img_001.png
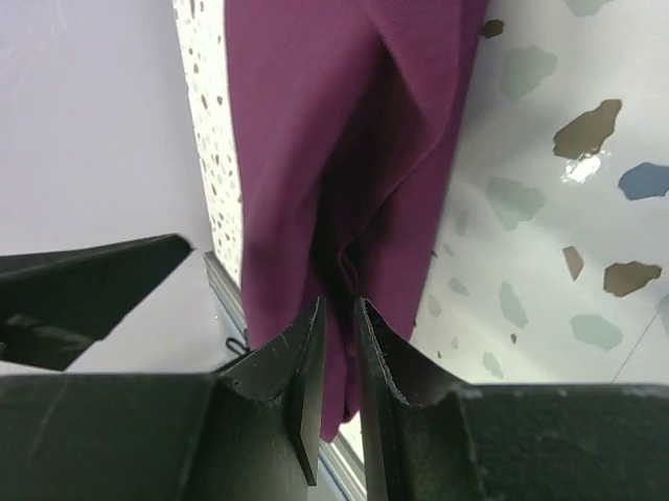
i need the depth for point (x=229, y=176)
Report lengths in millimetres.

502 mm.

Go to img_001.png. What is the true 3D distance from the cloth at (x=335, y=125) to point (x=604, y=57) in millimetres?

91 mm.

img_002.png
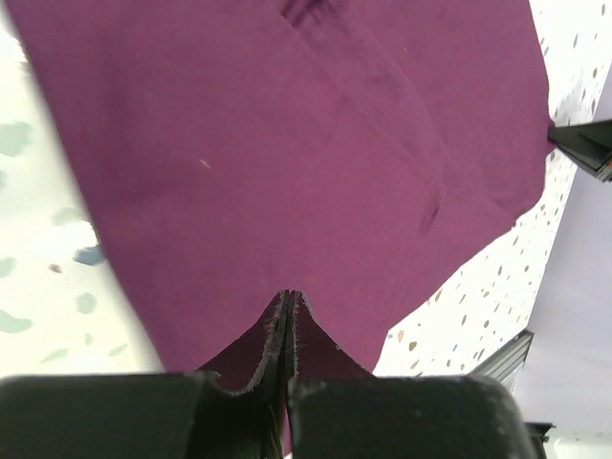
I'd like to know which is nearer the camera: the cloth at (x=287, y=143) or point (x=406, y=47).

The cloth at (x=287, y=143).

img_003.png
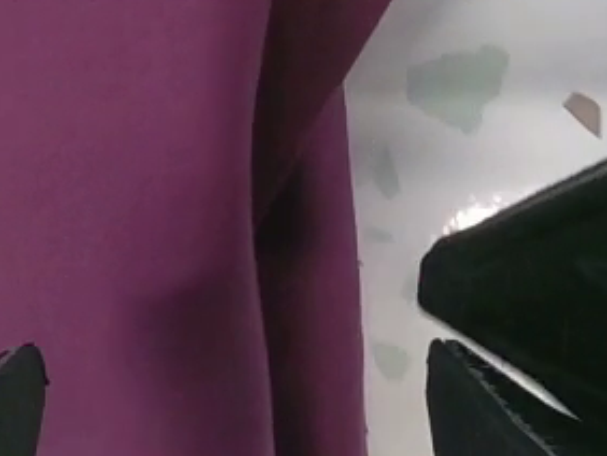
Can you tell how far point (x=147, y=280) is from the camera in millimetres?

194 mm.

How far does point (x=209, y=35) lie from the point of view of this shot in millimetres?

178 mm.

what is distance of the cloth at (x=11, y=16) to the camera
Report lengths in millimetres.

190 mm.

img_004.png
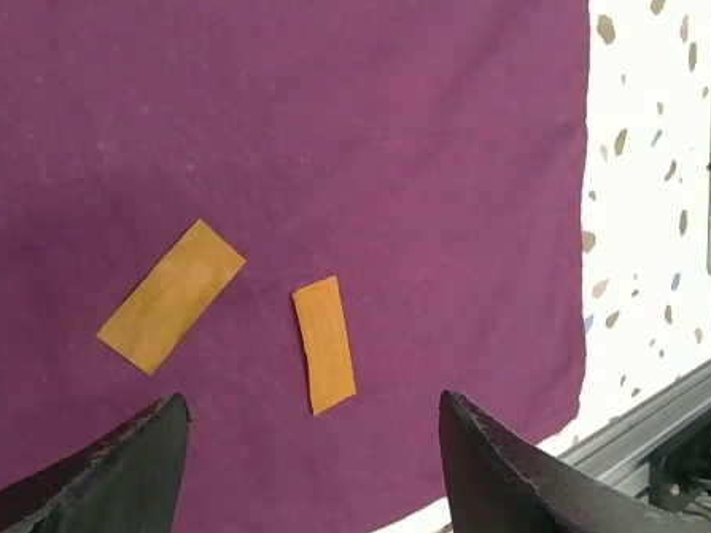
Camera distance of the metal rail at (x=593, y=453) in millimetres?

443 mm.

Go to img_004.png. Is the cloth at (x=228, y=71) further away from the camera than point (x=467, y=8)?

No.

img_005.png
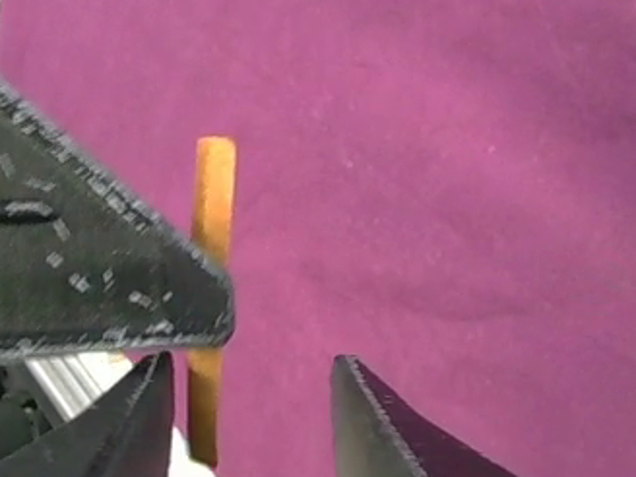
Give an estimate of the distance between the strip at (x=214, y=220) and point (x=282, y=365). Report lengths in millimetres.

244 mm.

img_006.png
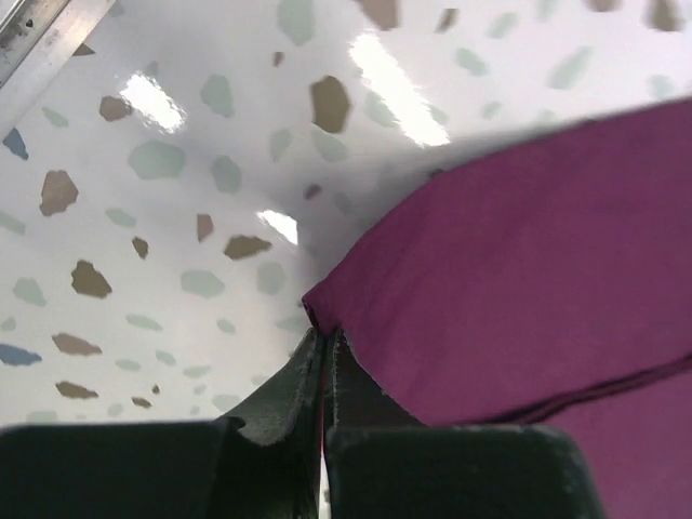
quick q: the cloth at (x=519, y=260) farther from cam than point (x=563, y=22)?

Yes.

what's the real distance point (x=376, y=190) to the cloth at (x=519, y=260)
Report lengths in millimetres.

86 mm.

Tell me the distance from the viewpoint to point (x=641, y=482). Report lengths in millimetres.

308 mm.

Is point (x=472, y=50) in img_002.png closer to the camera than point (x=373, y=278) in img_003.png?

No.

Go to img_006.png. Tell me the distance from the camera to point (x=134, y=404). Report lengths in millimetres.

222 mm.

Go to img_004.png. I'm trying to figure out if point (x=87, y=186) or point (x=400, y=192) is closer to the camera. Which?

Point (x=87, y=186).

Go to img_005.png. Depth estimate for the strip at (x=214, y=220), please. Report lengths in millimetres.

135 mm.

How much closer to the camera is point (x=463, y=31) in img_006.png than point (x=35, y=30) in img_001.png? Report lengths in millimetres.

311 mm.

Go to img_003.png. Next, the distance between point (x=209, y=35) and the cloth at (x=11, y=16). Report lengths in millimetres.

49 mm.

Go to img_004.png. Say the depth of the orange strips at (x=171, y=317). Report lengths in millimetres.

229 mm.

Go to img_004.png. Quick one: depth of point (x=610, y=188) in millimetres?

405 mm.

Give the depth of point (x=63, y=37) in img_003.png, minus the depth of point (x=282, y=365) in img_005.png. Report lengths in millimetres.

-183 mm.

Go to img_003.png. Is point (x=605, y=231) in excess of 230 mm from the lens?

No.

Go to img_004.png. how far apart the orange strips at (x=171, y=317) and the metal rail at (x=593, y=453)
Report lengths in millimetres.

343 mm.

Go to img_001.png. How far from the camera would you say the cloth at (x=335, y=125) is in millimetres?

152 mm.

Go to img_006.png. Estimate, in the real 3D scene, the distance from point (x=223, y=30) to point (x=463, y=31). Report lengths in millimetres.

86 mm.

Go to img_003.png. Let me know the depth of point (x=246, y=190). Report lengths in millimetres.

186 mm.

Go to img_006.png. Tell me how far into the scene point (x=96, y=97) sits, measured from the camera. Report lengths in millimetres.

145 mm.

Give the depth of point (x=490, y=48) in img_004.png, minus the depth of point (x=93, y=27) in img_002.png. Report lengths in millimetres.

158 mm.

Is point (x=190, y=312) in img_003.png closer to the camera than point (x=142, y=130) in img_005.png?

Yes.

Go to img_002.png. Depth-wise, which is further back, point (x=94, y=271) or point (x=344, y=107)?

Point (x=344, y=107).

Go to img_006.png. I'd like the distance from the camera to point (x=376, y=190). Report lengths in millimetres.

183 mm.

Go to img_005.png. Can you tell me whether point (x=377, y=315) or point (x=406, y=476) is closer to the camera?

Point (x=406, y=476).

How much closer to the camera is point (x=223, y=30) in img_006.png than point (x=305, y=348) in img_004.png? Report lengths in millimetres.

127 mm.

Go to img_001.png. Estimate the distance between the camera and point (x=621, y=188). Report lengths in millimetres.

137 mm.

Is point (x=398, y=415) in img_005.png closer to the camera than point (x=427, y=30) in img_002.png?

Yes.

